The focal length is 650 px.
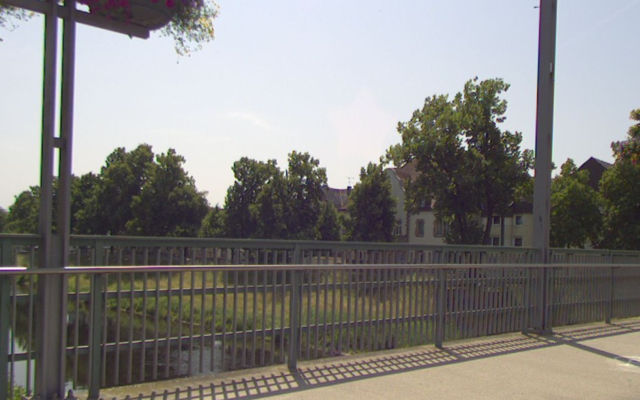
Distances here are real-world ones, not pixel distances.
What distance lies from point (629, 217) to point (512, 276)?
186 ft

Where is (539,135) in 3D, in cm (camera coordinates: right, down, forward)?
(341, -96, 1012)

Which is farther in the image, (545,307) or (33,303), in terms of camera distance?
(545,307)

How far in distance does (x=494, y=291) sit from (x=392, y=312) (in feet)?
7.13

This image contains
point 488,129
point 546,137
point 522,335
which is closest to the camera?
point 522,335

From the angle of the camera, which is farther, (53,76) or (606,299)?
(606,299)

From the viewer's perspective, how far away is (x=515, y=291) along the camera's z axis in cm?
942

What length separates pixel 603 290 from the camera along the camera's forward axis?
36.9 feet

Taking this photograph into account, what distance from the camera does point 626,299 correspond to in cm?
1194

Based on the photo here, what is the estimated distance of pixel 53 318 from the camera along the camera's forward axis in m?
5.04

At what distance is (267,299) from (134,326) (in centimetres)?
139

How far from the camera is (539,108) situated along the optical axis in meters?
10.1

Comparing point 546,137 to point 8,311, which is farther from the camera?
point 546,137

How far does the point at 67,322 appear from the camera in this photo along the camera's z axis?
199 inches

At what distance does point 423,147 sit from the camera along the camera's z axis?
2309 inches

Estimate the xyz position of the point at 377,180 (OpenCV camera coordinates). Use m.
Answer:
(6.85, -2.15, 77.02)

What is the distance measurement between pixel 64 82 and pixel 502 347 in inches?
234

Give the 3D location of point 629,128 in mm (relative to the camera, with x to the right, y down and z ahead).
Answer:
(6349, -1395, 13328)

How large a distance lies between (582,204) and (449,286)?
194 ft

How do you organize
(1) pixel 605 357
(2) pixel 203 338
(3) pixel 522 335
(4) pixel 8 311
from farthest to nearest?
(3) pixel 522 335
(1) pixel 605 357
(2) pixel 203 338
(4) pixel 8 311

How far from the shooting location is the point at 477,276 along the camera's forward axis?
29.0ft

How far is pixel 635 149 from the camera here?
1295cm

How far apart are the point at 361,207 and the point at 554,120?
67381mm
